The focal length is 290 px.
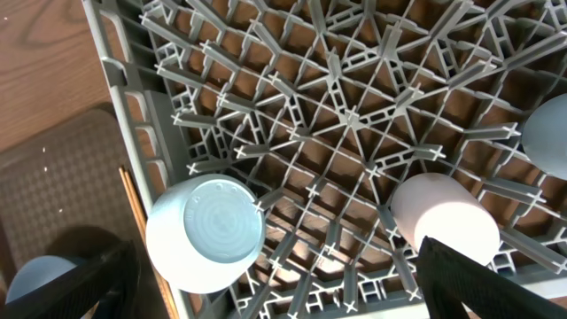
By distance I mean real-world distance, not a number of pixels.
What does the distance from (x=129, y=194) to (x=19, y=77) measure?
27.4cm

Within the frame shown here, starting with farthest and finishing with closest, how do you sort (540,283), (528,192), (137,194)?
(137,194)
(540,283)
(528,192)

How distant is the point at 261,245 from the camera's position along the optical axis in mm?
286

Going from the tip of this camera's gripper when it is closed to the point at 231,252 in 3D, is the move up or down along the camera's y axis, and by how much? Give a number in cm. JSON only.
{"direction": "down", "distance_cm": 5.2}

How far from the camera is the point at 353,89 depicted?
0.32 m

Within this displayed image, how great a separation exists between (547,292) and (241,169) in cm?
32.9

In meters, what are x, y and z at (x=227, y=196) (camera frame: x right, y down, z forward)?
(-0.053, 0.038, 0.285)

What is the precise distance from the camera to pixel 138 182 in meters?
0.28

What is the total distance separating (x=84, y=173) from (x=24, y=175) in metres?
0.12

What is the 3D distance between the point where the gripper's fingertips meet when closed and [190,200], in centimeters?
18.5

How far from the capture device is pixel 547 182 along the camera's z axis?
284 millimetres

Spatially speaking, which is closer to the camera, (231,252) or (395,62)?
(231,252)

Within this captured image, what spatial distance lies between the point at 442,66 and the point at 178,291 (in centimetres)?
34.7

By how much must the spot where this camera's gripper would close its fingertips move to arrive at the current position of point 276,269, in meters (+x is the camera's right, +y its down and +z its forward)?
(-0.004, 0.103, 0.260)

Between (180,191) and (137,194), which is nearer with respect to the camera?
(180,191)

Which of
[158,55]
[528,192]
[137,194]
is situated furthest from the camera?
[137,194]

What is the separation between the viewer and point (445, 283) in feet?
0.24

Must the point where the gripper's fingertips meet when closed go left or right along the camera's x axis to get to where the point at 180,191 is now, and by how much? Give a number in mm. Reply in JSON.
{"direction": "left", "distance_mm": 93}

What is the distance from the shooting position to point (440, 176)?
274 millimetres

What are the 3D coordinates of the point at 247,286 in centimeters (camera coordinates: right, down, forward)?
(-4.2, 16.5, 36.7)

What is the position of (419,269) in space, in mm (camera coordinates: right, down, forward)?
(43, 35, 88)

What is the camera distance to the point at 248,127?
0.35 m

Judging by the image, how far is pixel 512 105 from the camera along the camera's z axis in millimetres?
286

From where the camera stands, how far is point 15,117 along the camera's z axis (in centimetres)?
45.4

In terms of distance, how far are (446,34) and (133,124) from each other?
0.32m

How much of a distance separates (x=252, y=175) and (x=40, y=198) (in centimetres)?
35.9
